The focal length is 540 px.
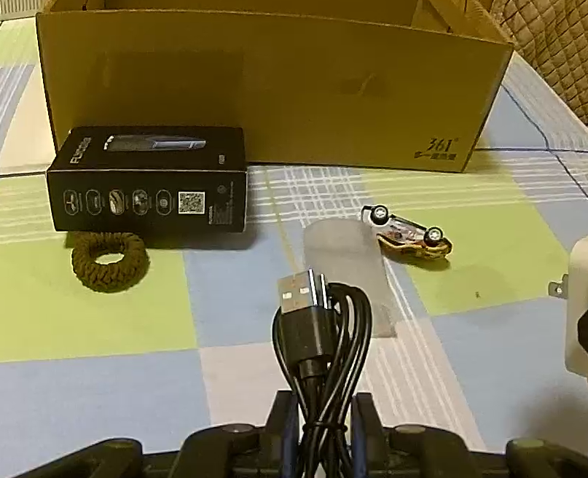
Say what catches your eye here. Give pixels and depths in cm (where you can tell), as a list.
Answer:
- black product box [150, 190]: 32.6 cm
- open cardboard box [270, 88]: 37.1 cm
- coiled black USB cable [318, 321]
- overturned toy car [412, 237]: 35.6 cm
- brown hair tie [110, 259]

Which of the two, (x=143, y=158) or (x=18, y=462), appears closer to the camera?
(x=18, y=462)

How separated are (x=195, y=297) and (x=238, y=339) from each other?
0.131ft

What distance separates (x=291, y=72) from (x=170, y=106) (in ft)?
0.290

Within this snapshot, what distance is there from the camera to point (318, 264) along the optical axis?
35.7 cm

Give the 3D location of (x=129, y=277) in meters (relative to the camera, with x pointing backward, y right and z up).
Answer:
(-0.327, -0.102, -0.023)

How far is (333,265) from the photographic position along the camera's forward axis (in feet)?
1.174

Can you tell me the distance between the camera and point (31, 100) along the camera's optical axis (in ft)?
1.487

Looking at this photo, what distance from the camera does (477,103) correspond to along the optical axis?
1.306 feet

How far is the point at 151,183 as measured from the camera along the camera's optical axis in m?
0.324

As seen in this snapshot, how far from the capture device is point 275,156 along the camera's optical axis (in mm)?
419

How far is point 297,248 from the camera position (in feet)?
1.217

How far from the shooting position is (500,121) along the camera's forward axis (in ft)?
1.730

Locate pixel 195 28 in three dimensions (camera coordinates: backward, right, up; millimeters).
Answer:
(-328, -64, 136)

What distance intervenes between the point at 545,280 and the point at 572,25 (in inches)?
27.53

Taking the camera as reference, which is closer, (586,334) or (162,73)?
(586,334)

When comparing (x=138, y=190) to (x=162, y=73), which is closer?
(x=138, y=190)

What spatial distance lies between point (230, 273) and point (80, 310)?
98mm
